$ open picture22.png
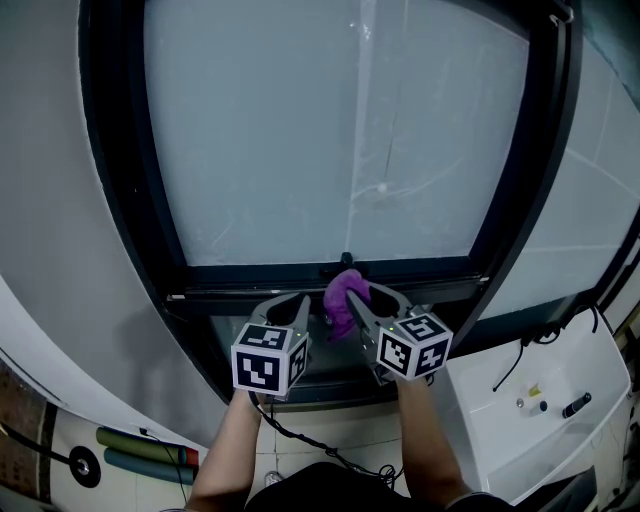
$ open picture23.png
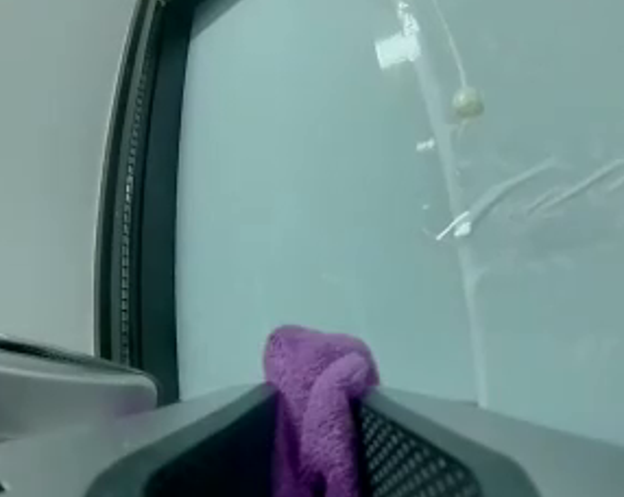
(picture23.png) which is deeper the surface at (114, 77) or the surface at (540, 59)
surface at (114, 77)

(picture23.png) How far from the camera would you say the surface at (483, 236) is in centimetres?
23.7

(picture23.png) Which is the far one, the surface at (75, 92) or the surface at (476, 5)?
surface at (75, 92)

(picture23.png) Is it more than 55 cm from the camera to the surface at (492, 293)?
no

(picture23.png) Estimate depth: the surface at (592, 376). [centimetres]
18.1

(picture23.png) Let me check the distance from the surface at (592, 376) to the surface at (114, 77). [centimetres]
77.6

